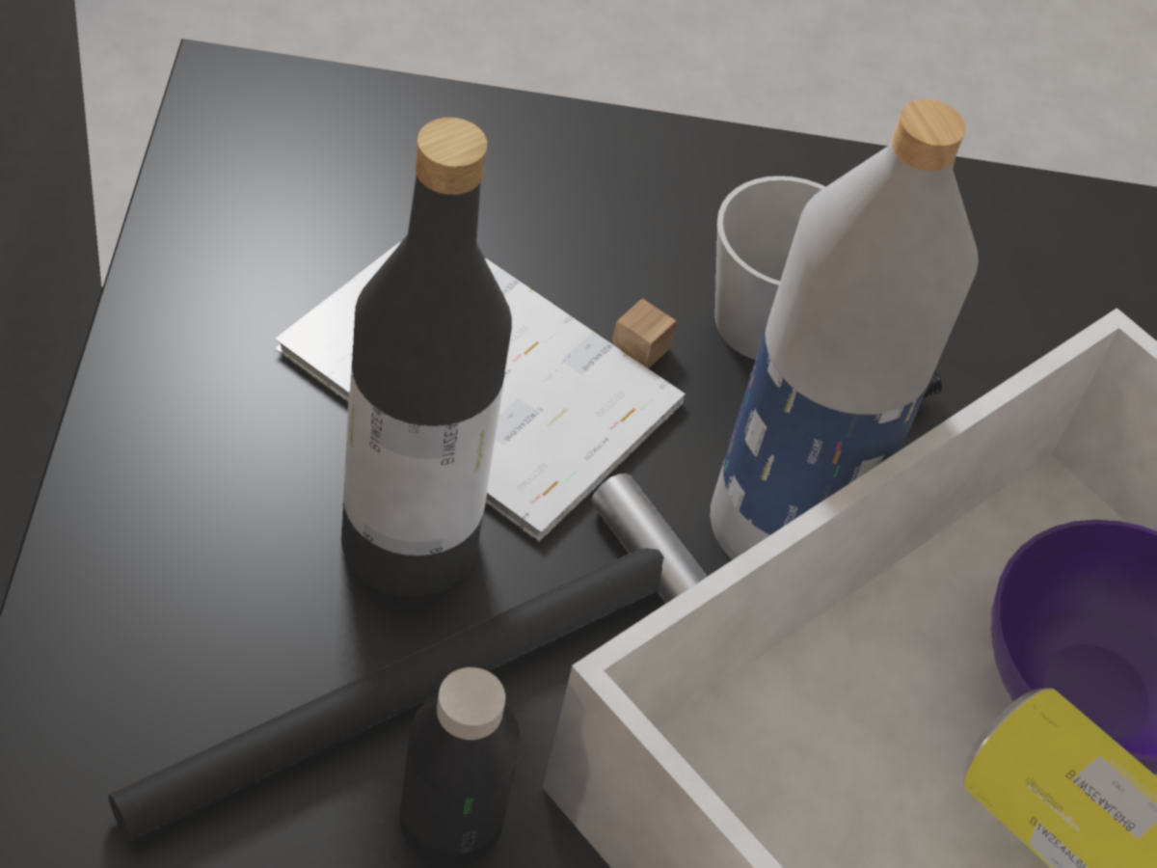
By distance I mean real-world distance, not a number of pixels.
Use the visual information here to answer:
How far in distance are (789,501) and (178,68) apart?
0.53m

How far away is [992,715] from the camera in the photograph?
1.04 metres

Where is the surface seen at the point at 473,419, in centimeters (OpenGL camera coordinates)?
(-5.1, 0.7, -93.4)

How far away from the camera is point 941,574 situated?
1.09m

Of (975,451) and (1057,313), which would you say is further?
(1057,313)

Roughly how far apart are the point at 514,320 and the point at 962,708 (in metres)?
0.35

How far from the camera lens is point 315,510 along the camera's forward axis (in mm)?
1069

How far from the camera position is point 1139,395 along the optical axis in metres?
1.08

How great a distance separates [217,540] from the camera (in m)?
1.05

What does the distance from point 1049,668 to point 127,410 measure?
21.11 inches

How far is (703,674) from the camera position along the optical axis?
3.270 feet

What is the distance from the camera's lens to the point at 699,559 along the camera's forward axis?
3.551 feet

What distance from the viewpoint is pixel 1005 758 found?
0.92 meters

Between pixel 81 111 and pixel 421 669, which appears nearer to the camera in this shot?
pixel 421 669

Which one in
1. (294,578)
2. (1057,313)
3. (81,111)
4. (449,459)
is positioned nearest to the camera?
(449,459)

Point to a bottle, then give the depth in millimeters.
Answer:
(426, 382), 899 millimeters

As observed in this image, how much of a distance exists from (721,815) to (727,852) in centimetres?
1.6

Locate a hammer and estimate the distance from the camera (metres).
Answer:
(423,668), 0.986 metres

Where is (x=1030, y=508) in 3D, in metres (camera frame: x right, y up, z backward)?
(0.266, -0.044, -1.132)
